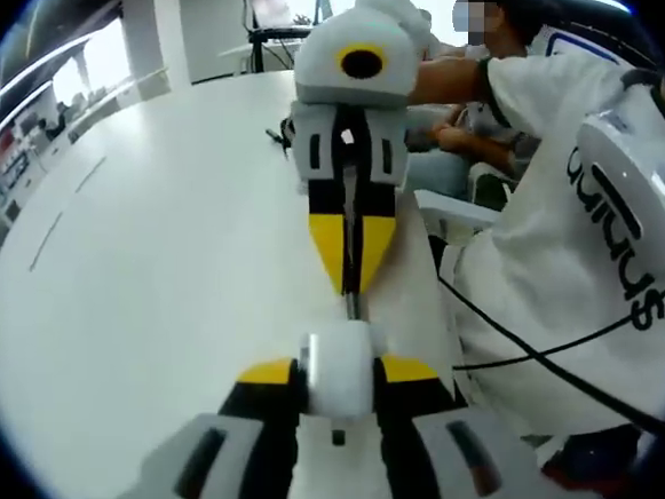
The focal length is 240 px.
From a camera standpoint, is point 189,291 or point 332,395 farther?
point 189,291

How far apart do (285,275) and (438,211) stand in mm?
418

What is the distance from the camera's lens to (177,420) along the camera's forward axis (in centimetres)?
10.2

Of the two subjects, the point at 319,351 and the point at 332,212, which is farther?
the point at 332,212

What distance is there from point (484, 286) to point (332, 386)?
0.322 m

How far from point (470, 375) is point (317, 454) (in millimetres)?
289

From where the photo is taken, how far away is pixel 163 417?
0.330ft

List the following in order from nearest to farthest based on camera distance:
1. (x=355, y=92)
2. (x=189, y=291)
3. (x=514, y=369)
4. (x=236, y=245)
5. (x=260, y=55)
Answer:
1. (x=355, y=92)
2. (x=189, y=291)
3. (x=236, y=245)
4. (x=514, y=369)
5. (x=260, y=55)

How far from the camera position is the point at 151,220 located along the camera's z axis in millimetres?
204

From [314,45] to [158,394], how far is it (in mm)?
237

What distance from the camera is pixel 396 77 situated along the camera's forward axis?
113mm

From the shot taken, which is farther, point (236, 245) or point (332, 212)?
point (236, 245)

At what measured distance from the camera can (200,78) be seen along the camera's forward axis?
11.954 ft

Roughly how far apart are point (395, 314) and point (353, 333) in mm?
53

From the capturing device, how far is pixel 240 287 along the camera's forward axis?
164 mm

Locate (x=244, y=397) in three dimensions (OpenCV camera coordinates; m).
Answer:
(-0.031, 0.052, 0.069)

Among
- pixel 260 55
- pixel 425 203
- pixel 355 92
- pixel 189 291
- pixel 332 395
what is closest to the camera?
pixel 332 395

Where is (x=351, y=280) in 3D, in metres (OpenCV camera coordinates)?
(0.012, 0.019, 0.149)

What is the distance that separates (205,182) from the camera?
0.777ft

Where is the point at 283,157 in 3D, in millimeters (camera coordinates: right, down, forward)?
(-57, -107, 263)

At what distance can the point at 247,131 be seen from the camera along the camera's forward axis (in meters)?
0.311

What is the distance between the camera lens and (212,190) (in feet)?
0.749

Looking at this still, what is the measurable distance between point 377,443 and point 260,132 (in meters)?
0.368
